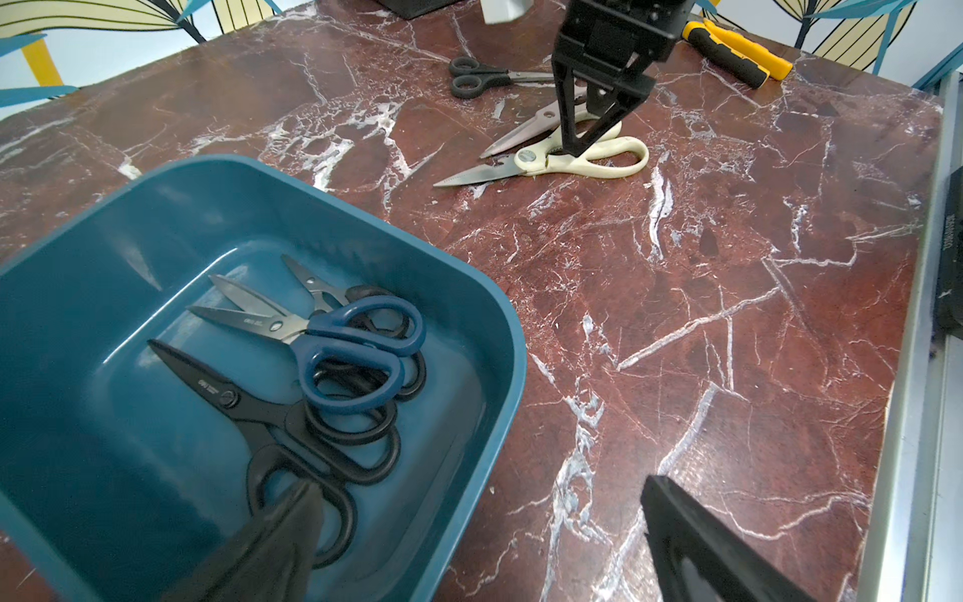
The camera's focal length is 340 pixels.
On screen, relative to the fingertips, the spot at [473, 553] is lower.
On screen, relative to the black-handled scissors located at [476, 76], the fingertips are lower.
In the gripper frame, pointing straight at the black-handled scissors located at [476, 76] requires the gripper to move up.
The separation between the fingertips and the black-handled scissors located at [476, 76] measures 0.387 meters.
